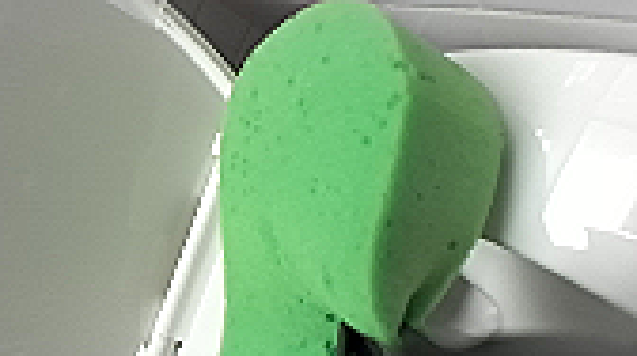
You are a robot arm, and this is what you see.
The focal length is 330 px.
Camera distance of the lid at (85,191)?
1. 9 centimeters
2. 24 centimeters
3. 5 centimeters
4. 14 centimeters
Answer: 2. 24 centimeters
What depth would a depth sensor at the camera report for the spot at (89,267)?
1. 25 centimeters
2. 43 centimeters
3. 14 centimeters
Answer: 1. 25 centimeters
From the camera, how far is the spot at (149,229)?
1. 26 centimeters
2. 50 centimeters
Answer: 1. 26 centimeters
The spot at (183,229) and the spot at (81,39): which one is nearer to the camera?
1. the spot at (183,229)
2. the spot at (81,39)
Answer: 2. the spot at (81,39)
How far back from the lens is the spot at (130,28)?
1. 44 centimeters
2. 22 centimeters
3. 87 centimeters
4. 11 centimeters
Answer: 2. 22 centimeters
